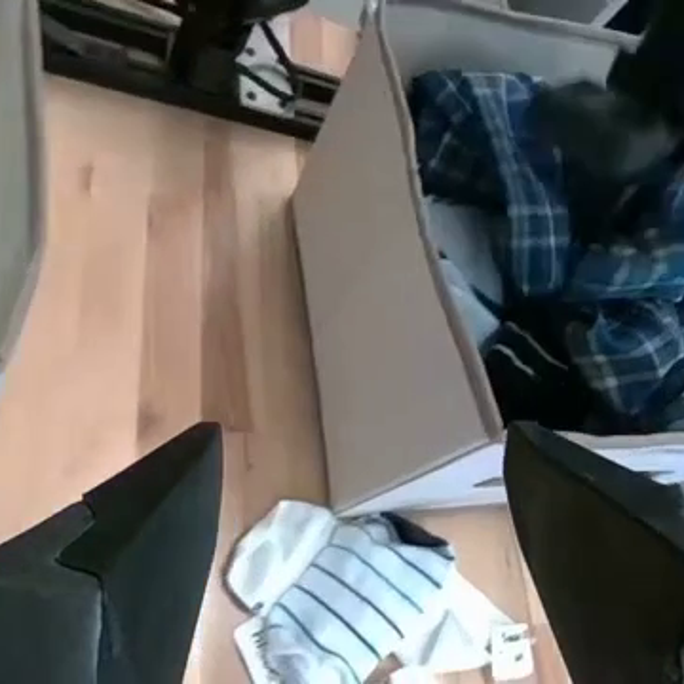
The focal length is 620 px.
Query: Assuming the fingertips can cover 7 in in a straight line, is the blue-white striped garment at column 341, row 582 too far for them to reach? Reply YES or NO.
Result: YES
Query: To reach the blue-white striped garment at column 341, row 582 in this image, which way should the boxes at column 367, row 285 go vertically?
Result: down
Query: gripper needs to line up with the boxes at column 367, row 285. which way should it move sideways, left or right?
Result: right
